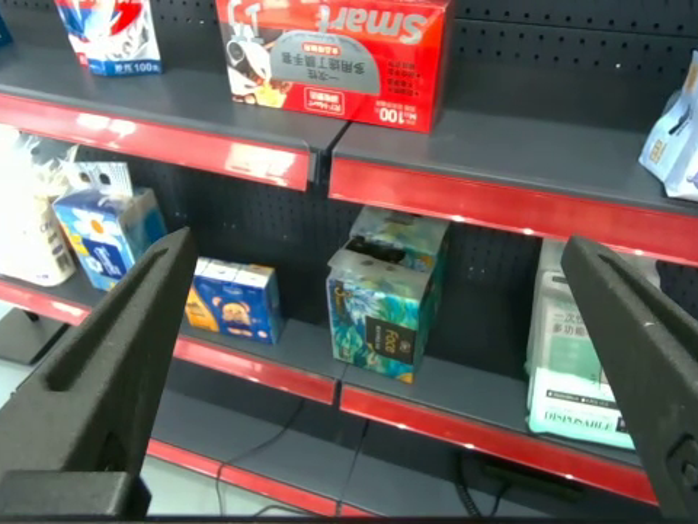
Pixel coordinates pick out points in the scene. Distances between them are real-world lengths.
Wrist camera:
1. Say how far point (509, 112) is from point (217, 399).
82.9 centimeters or so.
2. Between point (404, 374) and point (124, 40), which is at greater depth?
Point (404, 374), it's more distant.
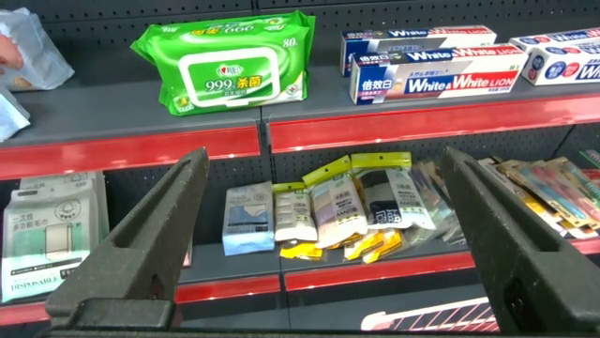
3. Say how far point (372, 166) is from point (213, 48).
62.7 centimeters or so.
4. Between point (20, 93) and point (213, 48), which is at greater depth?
Point (20, 93), it's more distant.
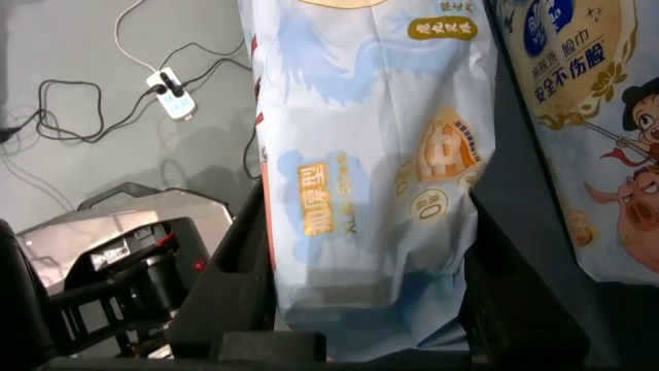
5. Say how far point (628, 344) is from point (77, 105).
153.3 centimeters or so.
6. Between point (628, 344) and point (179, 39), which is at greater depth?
Point (179, 39), it's more distant.
